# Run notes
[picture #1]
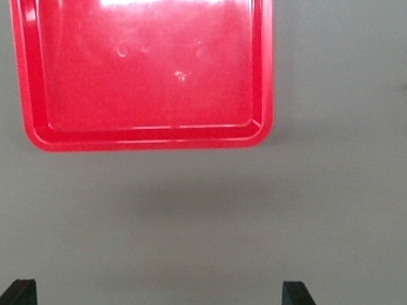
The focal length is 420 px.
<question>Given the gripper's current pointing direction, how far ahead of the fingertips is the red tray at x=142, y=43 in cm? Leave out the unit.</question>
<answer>41.3</answer>
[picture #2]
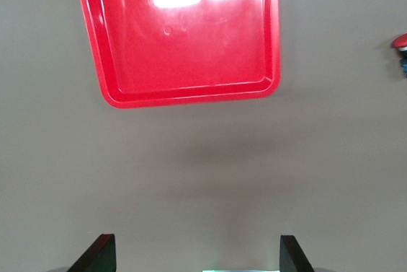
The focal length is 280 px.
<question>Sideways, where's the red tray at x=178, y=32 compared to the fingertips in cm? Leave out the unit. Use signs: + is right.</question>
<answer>-5.9</answer>
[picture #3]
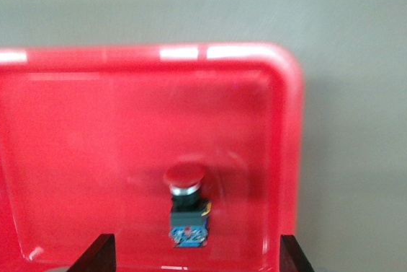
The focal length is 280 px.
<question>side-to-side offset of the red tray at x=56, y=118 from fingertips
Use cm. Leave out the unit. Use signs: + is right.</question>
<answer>-15.6</answer>
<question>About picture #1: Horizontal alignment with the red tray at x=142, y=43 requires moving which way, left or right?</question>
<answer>left</answer>
